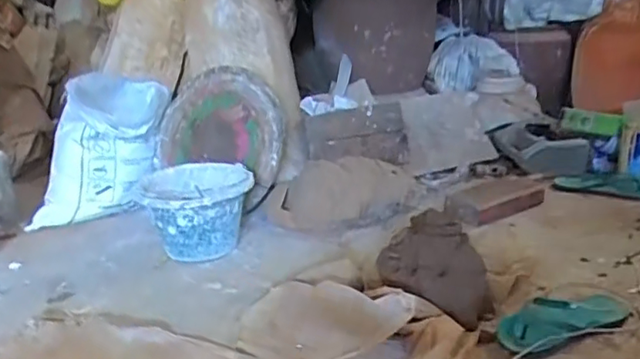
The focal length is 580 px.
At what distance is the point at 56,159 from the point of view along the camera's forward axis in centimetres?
148.5

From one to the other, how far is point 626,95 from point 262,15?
1449 mm

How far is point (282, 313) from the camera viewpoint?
96.3 cm

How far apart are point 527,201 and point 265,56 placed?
79.9 cm

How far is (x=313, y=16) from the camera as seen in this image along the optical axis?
179.9 cm

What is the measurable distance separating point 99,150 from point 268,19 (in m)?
0.624

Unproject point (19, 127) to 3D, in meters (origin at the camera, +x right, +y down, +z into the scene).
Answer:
(-0.980, -0.170, 1.884)

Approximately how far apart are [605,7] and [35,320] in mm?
1866

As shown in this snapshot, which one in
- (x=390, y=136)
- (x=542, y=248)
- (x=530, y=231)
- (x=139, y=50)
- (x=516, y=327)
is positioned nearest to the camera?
(x=516, y=327)

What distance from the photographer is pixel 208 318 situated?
103.4cm

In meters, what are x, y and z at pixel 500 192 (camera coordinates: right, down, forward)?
(0.421, 0.032, 1.348)

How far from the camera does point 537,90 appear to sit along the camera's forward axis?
6.133 feet

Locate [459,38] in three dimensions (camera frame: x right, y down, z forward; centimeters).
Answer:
(52.2, -52.8, 215.3)

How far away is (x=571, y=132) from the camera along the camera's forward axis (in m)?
1.558

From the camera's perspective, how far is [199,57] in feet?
5.348

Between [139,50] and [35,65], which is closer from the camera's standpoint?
[139,50]

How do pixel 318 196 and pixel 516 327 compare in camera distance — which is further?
pixel 318 196

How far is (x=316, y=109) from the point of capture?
1657 mm

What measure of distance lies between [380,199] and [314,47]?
0.848 meters

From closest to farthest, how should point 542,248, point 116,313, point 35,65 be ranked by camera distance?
point 116,313 < point 542,248 < point 35,65

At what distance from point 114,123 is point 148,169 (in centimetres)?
14.5

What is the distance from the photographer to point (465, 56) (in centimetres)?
212.4

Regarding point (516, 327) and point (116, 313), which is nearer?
point (516, 327)
